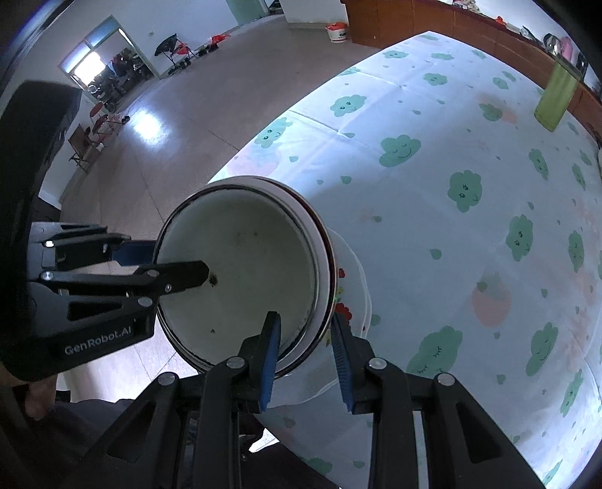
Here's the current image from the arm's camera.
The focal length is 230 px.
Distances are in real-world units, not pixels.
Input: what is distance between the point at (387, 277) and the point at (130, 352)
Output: roughly 178.8 centimeters
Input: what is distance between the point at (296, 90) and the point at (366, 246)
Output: roughly 195.6 centimeters
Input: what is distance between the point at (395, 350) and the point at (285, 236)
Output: roughly 14.6 centimeters
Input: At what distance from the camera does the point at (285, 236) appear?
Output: roughly 14.3 centimeters
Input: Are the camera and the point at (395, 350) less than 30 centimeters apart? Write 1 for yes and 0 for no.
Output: 1
